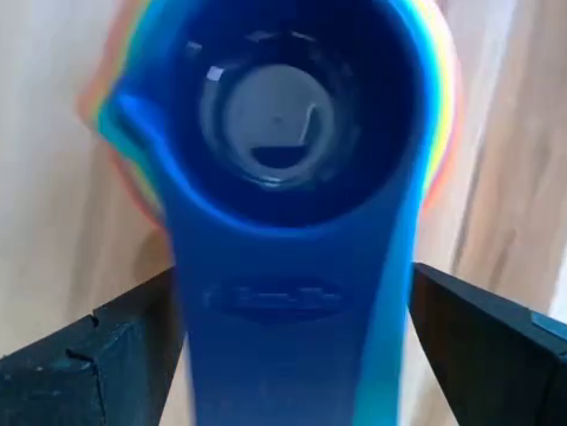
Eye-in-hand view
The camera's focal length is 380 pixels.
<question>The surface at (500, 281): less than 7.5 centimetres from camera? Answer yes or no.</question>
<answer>No</answer>
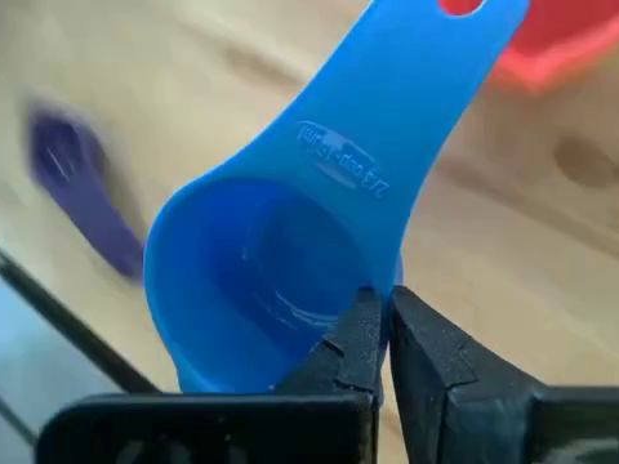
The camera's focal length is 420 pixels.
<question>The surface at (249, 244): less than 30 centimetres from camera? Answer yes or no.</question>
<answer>Yes</answer>
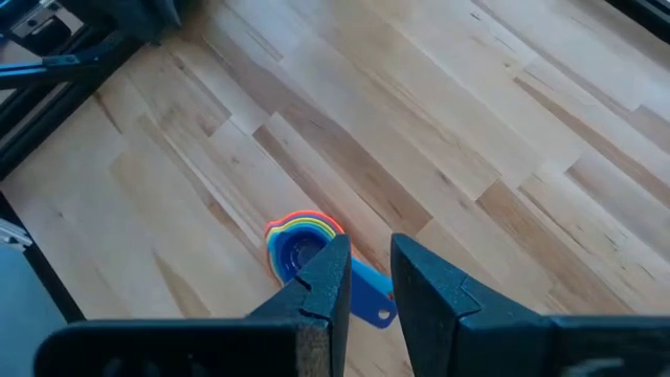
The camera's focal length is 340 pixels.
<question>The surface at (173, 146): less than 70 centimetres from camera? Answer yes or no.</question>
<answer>Yes</answer>
